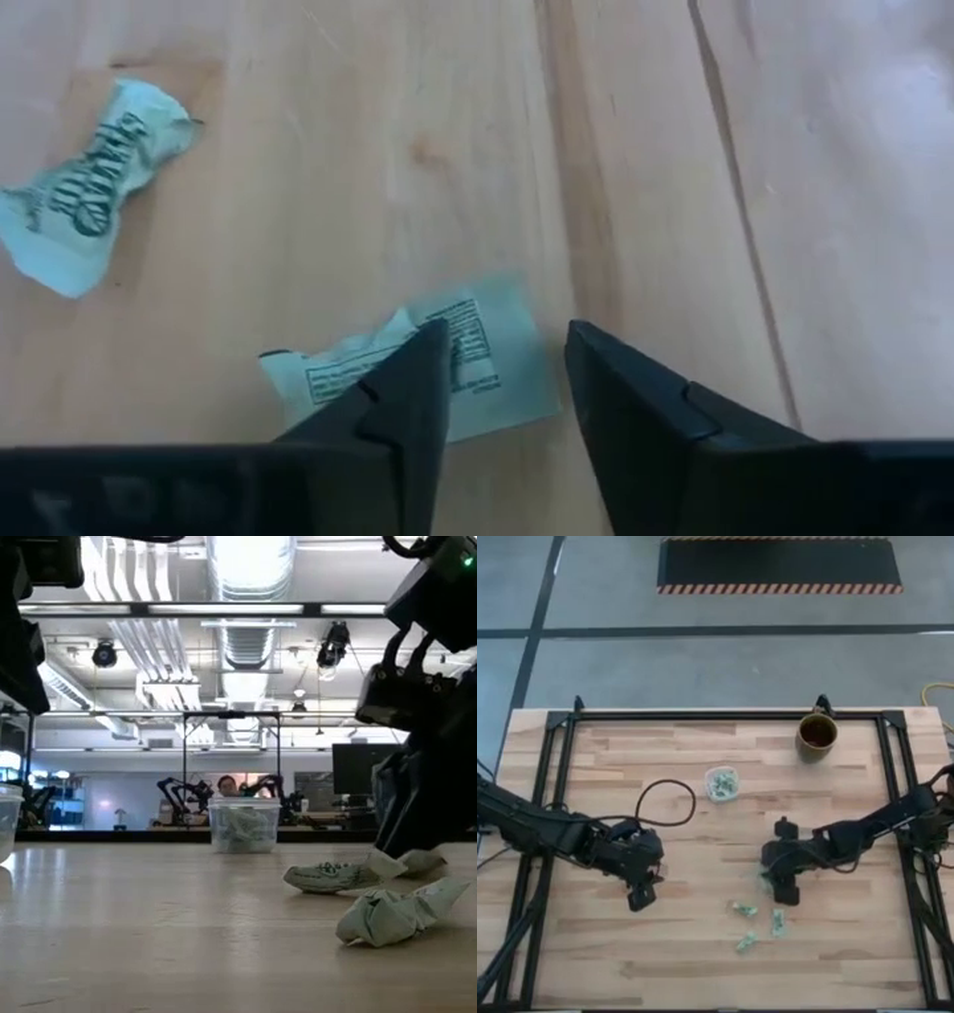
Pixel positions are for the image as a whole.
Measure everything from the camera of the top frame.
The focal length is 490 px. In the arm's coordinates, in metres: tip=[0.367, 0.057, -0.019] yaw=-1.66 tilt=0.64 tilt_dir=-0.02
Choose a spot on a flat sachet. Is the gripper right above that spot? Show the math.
Flat sachet: pixel (485, 358)
Spot straight below the gripper: (518, 346)
Gap right in the picture ≈ -0.008 m
Gap up in the picture ≈ -0.003 m
Picture right, in the arm's axes = (cos(yaw), sin(yaw)) = (cos(-1.66), sin(-1.66)) = (-0.089, -0.996)
Picture up, in the arm's axes = (-sin(yaw), cos(yaw)) = (0.996, -0.089)
Move = gap right × picture right + gap up × picture up = -0.008 × (-0.089, -0.996) + (-0.003) × (0.996, -0.089) = (-0.002, 0.008) m
Goal = tip + move = (0.367, 0.057) + (-0.002, 0.008) = (0.365, 0.065) m
Length of the move = √((-0.002)² + 0.008²) = 0.008 m
Lined up (within 0.02 m)? 0.008 < 0.02, so yes
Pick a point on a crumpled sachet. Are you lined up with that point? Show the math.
Crumpled sachet: pixel (91, 188)
Spot straight below the gripper: (518, 346)
Gap right in the picture ≈ -0.097 m
Gap up in the picture ≈ 0.034 m
Picture right, in the arm's axes = (cos(yaw), sin(yaw)) = (cos(-1.66), sin(-1.66)) = (-0.089, -0.996)
Picture up, in the arm's axes = (-sin(yaw), cos(yaw)) = (0.996, -0.089)
Move = gap right × picture right + gap up × picture up = -0.097 × (-0.089, -0.996) + 0.034 × (0.996, -0.089) = (0.042, 0.094) m
Goal = tip + move = (0.367, 0.057) + (0.042, 0.094) = (0.409, 0.151) m
Length of the move = √(0.042² + 0.094²) = 0.103 m
Lined up (within 0.02 m)? 0.103 ≥ 0.02, so no
